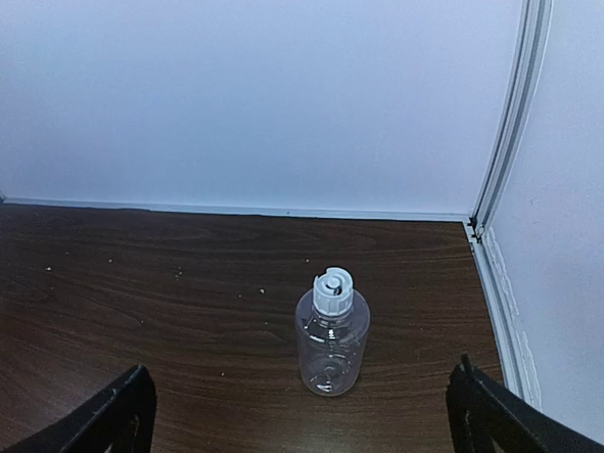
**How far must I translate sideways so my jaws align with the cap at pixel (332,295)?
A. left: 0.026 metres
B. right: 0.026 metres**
B

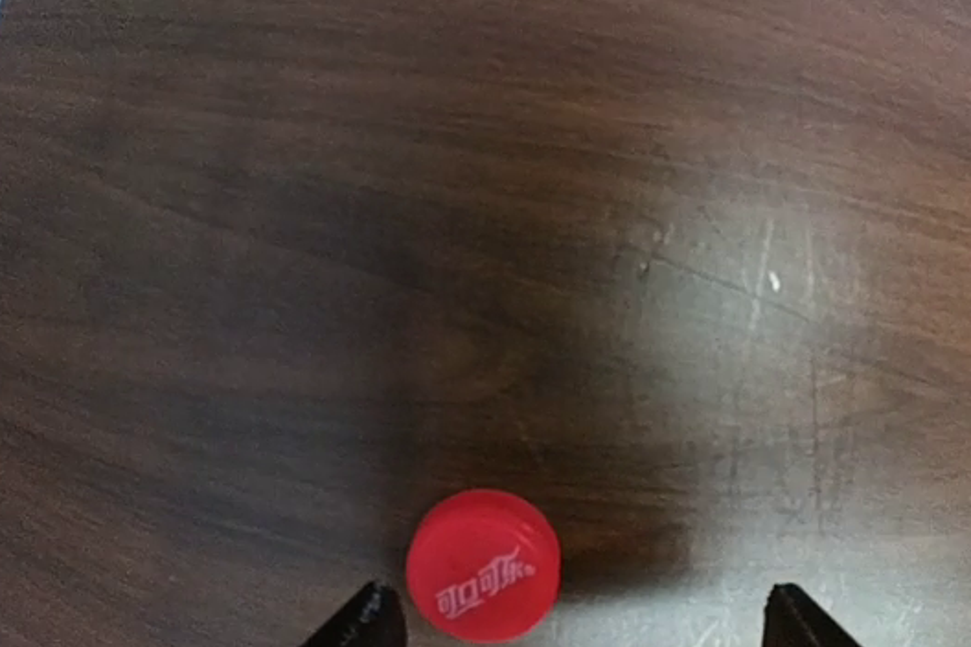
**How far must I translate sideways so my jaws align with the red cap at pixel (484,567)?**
left: 0.018 metres

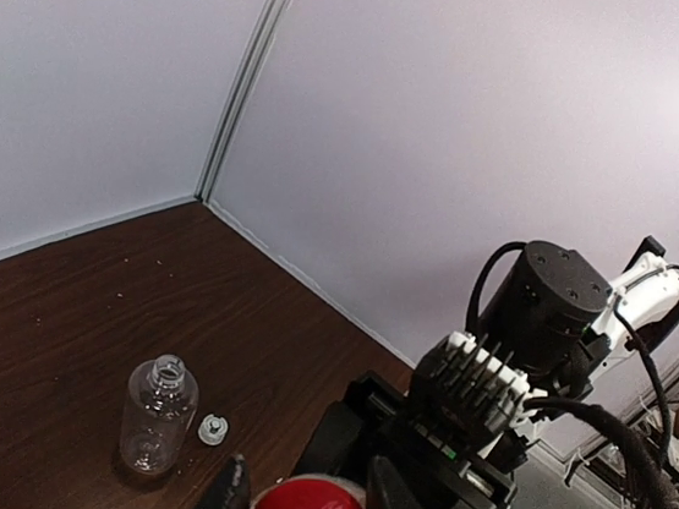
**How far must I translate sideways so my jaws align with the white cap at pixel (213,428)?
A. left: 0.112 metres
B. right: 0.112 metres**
A

